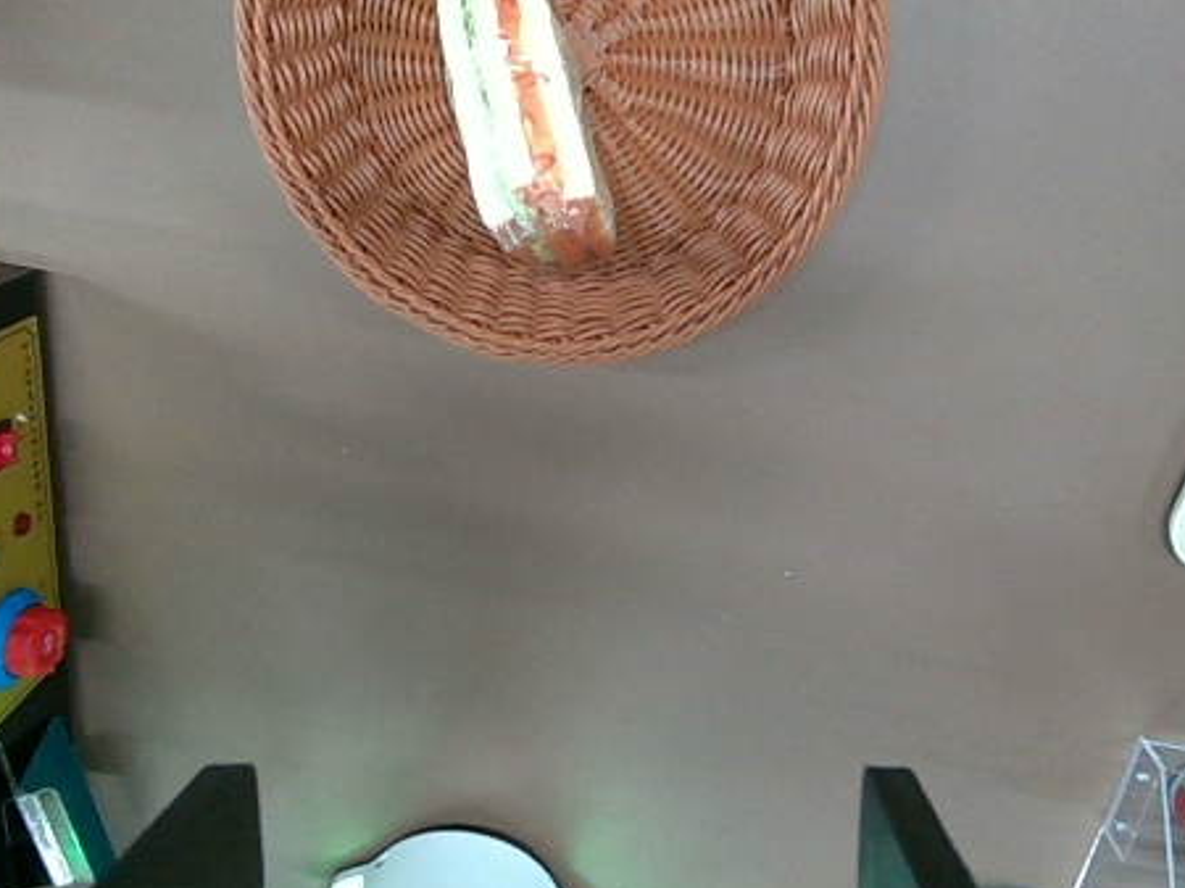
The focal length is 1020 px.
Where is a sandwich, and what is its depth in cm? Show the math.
Position in the image: (527, 101)
Endpoints: (457, 125), (576, 91)
Size in the image = √((576 - 457)² + (125 - 91)²) = 124 px
Physical size ≈ 5.2 cm
Distance = focal length × physical size / size in the image = 1020 × 5.2 / 124 = 42.8 cm
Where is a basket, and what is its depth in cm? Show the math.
Position in the image: (720, 46)
Endpoints: (240, 85), (883, 85)
Size in the image = 883 - 240 = 643 px
Physical size ≈ 29.3 cm
Distance = focal length × physical size / size in the image = 1020 × 29.3 / 643 = 46.5 cm
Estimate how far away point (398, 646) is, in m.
0.659
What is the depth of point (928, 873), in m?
0.117
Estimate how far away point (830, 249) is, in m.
0.543
